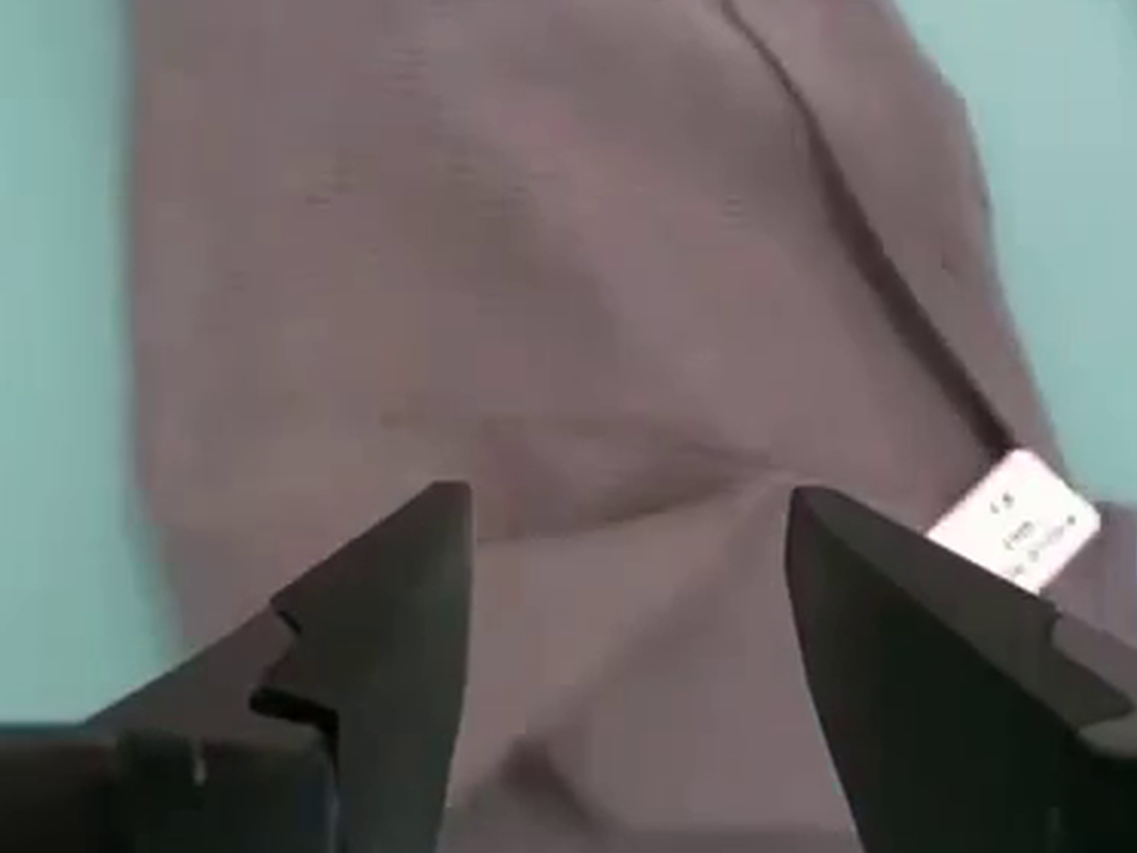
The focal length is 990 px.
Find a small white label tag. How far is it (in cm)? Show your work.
Location: (1019, 524)
Opposite edges: (974, 487), (1062, 567)
Size in the image = √((1062 - 974)² + (567 - 487)²) = 119 px
Physical size ≈ 4.1 cm
Depth = focal length · physical size / size in the image = 990 · 4.1 / 119 = 34.1 cm
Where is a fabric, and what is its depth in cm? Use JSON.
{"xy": [563, 258], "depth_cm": 34.2}
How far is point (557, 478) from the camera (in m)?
0.311
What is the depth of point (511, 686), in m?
0.280
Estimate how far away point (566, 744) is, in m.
0.279
